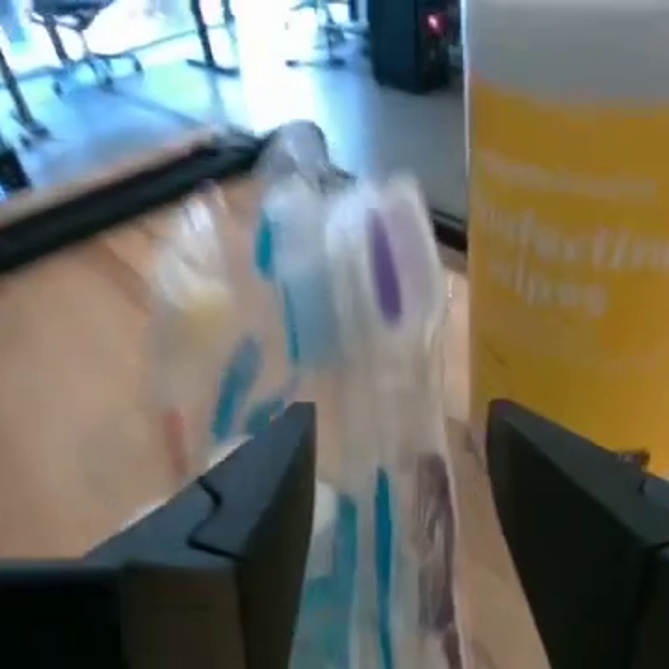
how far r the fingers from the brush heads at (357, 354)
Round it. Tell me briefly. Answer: My estimate: 4 cm.
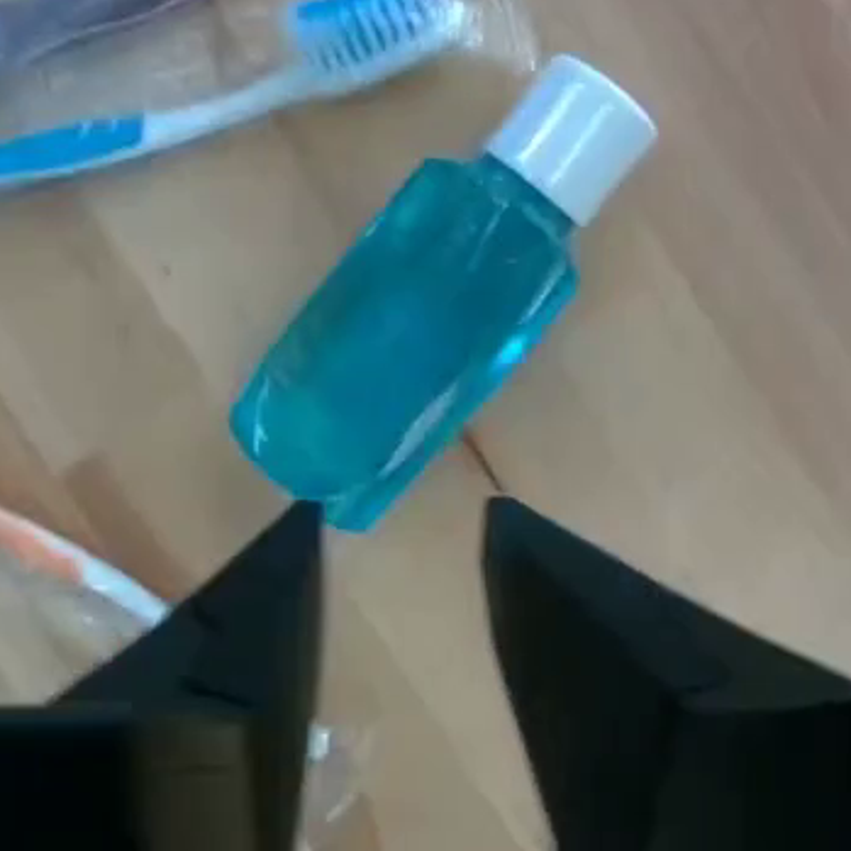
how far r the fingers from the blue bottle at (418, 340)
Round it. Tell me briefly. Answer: My estimate: 4 cm.
